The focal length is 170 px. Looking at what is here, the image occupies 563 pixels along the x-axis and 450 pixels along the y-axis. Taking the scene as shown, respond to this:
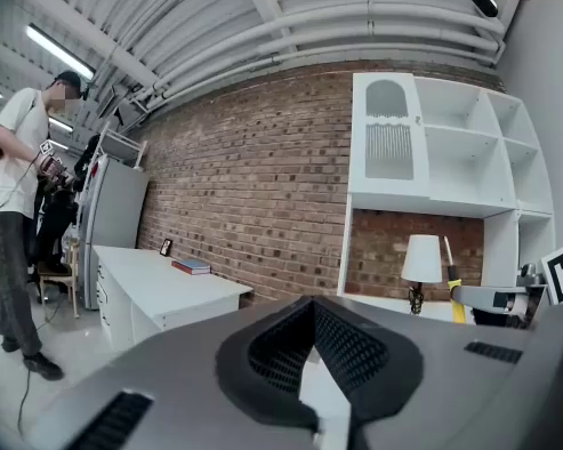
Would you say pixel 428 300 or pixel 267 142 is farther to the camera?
pixel 267 142

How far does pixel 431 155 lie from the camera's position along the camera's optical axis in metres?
0.64

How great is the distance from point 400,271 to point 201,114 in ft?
7.14

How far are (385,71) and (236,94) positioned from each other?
1.32m

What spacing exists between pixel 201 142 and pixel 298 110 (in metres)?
0.95

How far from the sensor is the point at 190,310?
0.66 metres

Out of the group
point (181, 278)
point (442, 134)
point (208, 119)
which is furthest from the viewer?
point (208, 119)

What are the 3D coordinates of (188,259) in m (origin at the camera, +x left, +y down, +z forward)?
(0.695, 0.263, 1.246)

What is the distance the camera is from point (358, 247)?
83.0 centimetres

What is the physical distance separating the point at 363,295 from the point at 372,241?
11.13 inches

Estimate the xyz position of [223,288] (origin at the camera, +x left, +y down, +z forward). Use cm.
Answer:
(33.2, 35.6, 94.9)

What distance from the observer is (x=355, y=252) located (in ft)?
2.73

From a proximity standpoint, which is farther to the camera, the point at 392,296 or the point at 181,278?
the point at 181,278

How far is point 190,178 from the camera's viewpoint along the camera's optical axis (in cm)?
144.5

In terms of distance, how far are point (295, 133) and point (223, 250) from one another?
0.94 metres

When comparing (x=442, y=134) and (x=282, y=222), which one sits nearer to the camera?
(x=442, y=134)

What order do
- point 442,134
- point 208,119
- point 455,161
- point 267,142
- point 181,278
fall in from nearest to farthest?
point 442,134 → point 455,161 → point 181,278 → point 267,142 → point 208,119

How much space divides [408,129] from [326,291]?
34.04 inches

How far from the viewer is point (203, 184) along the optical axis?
135.5 centimetres

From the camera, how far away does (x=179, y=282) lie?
0.89m

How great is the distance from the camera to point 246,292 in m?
1.07

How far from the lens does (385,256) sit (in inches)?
30.20

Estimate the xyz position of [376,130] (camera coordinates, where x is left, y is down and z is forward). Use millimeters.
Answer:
(-366, -375, 557)
